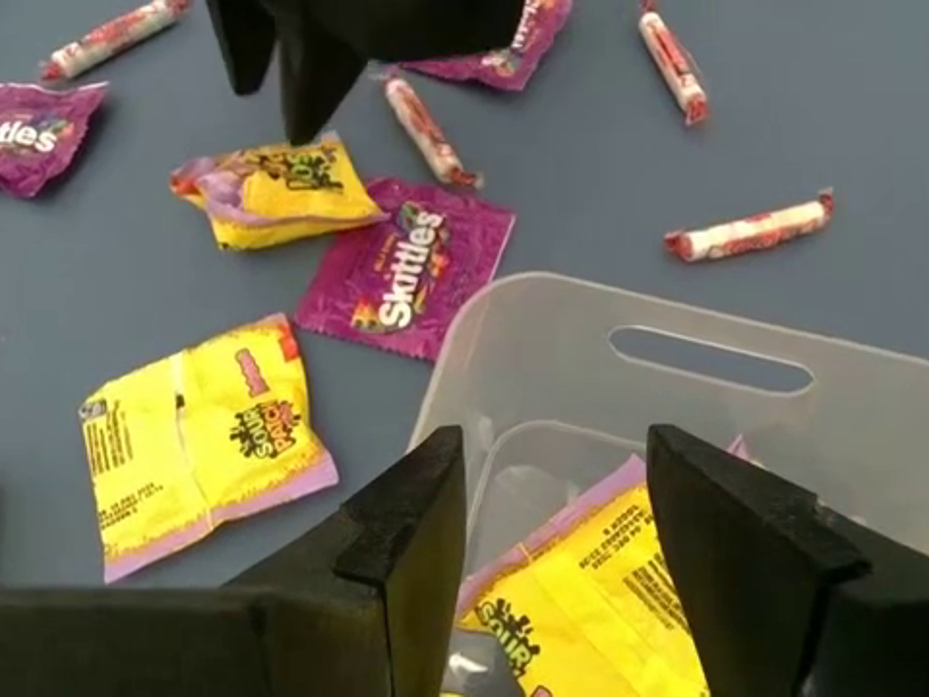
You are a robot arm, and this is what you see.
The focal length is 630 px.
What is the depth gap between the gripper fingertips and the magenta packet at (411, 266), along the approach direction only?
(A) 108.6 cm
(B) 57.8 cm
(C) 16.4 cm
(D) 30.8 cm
(C) 16.4 cm
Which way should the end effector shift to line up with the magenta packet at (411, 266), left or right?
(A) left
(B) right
(A) left
